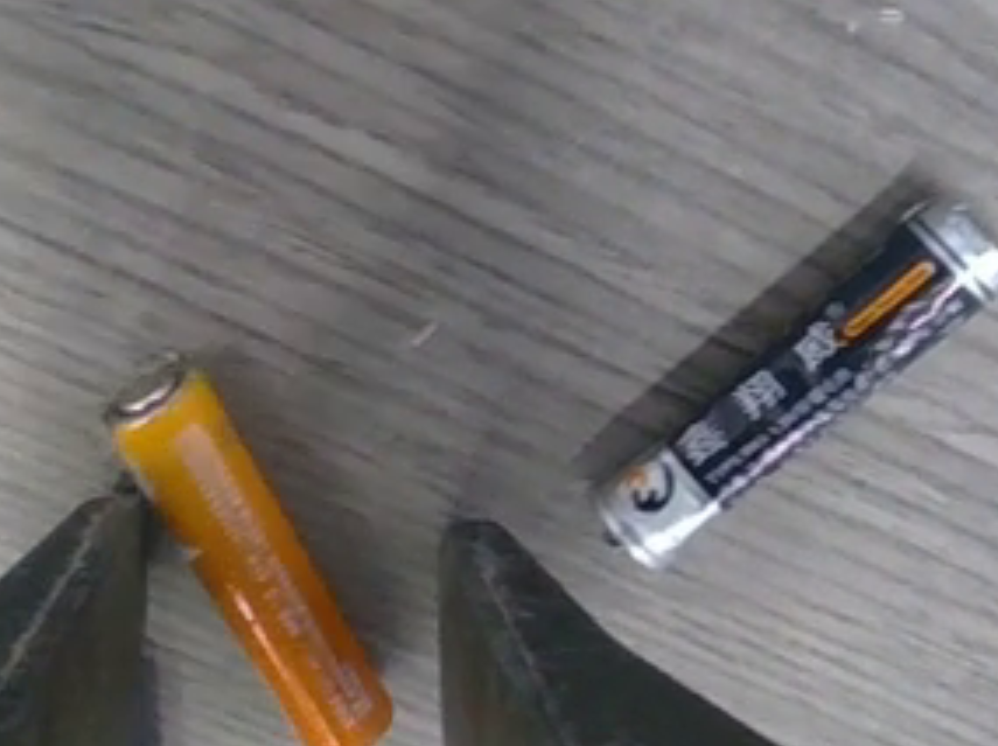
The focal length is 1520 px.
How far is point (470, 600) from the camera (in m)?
0.119
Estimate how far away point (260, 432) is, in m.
0.147
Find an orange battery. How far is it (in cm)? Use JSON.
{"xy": [246, 558], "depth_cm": 14.7}
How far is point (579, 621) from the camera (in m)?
0.111
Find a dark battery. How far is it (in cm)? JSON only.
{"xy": [803, 380], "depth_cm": 13.4}
